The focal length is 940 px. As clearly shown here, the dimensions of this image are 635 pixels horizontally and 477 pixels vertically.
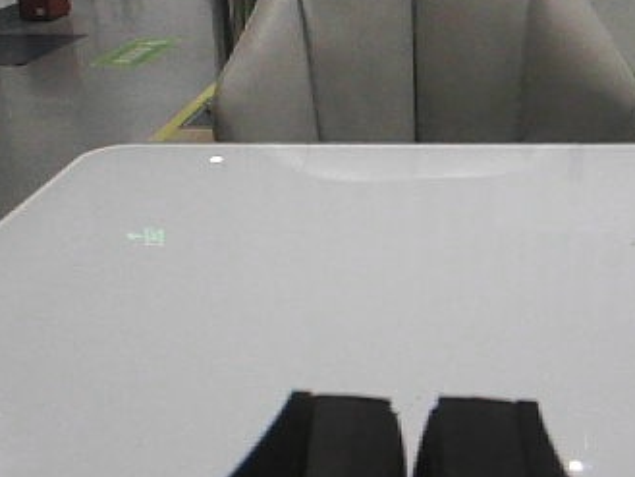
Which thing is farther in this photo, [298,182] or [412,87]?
[412,87]

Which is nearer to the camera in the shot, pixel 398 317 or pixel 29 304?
pixel 398 317

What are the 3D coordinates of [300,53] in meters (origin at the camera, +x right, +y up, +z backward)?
(-0.019, 0.215, -1.109)

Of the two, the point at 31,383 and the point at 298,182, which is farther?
the point at 298,182

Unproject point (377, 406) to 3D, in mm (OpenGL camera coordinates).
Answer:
(7, -20, -110)

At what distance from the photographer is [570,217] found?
0.715 m

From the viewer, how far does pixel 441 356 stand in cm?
52.0

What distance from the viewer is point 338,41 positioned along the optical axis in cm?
112.5

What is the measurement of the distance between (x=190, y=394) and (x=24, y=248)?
0.268 meters

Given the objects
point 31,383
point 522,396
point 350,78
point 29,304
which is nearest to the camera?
point 522,396

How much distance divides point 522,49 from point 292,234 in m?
0.518

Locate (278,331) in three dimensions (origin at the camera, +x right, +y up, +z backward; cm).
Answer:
(-2.3, -5.5, -56.4)

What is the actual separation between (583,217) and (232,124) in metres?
0.460

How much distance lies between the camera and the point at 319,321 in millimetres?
572

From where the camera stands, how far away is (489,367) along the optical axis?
0.505 m

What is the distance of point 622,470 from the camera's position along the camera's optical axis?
1.345ft

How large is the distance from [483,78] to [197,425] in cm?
75.5

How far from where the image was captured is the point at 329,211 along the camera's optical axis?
2.475 feet

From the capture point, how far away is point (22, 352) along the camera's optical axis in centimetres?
55.9

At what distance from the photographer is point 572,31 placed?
1.069 m

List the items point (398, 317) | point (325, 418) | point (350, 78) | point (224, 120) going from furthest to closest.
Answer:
1. point (350, 78)
2. point (224, 120)
3. point (398, 317)
4. point (325, 418)

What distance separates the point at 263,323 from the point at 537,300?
0.170m

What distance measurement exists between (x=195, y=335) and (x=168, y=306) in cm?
4.7
